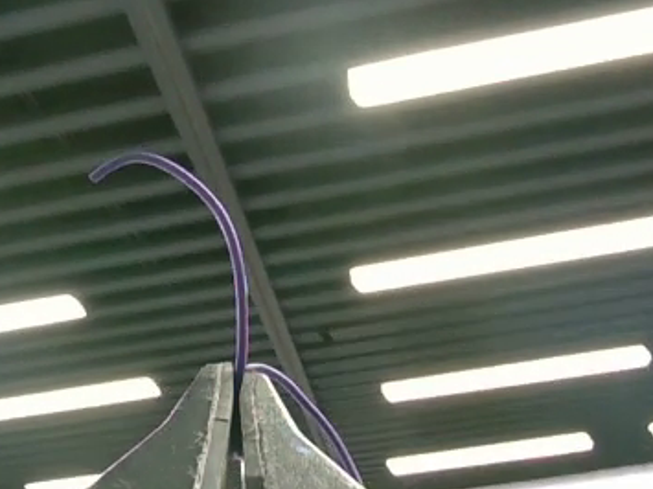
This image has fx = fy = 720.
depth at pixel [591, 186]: 2.303 m.
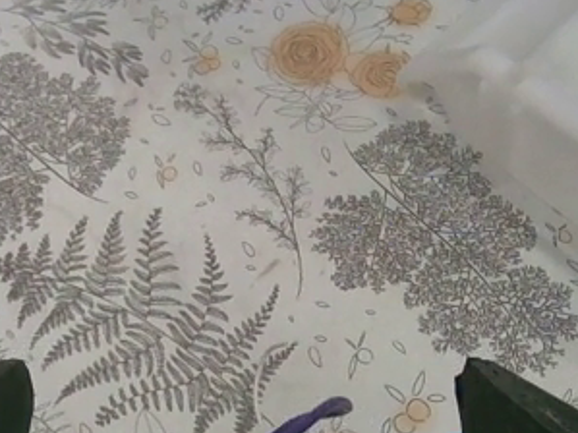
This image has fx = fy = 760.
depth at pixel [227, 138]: 0.378 m.
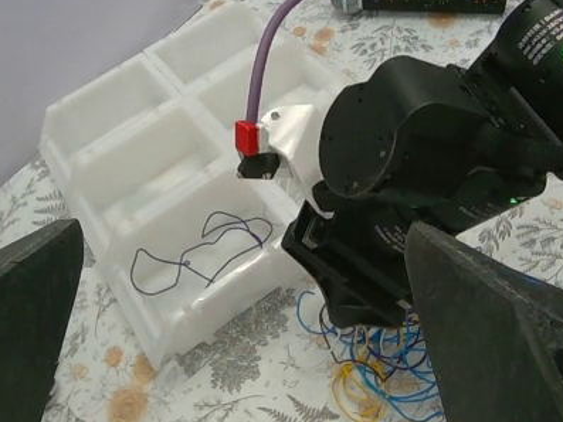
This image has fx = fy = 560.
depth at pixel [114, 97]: 0.708 m.
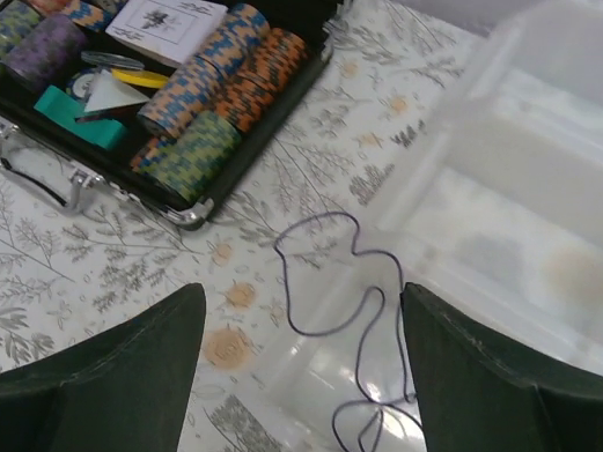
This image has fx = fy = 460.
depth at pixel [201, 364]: 0.314 m.
